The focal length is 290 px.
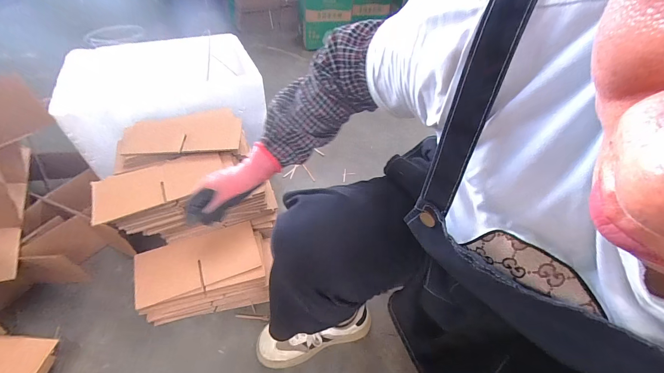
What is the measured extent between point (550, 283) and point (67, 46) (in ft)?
6.866

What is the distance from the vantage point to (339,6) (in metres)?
1.616

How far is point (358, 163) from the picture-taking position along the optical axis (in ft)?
3.492

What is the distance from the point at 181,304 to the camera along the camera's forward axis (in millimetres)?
603

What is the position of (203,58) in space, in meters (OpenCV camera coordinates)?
(-0.434, -0.433, 0.973)

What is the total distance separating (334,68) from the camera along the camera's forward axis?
0.388 meters

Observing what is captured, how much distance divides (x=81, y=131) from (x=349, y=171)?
0.749m

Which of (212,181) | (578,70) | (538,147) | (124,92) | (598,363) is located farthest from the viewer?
(124,92)

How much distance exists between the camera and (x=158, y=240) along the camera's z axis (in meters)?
0.680

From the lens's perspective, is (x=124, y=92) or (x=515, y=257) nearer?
(x=515, y=257)

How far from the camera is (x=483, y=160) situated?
21.9cm

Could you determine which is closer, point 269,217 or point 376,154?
point 269,217

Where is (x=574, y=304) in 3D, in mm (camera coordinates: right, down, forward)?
(177, 86, 209)

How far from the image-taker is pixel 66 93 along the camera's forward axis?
0.707 metres

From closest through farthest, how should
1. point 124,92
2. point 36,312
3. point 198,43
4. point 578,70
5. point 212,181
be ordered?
point 578,70, point 212,181, point 36,312, point 124,92, point 198,43

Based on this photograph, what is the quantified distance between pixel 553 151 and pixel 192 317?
2.360 feet

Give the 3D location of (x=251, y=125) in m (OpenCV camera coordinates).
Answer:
(-0.245, -0.186, 0.879)

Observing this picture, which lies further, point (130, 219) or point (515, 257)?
point (130, 219)

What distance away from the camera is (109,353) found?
0.595 m

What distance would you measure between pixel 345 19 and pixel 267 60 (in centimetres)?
52.5

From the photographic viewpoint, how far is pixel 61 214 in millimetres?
716

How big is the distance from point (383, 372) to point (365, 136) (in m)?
0.797

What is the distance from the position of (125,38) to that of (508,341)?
216.3cm
